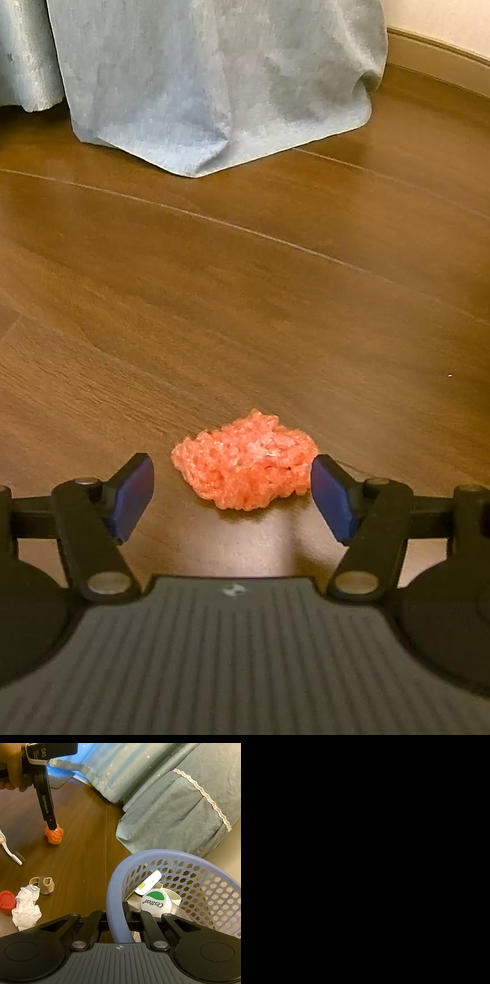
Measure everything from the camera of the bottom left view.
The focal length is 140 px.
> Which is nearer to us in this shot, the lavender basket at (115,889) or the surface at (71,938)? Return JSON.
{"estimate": "surface at (71,938)"}
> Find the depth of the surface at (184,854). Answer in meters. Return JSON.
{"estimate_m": 0.186}
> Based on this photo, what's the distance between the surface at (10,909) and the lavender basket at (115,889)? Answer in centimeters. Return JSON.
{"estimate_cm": 19.3}
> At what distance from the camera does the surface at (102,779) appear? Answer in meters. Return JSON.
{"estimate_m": 0.709}
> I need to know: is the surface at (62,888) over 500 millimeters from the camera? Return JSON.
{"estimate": false}
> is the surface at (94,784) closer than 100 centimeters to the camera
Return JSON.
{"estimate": true}
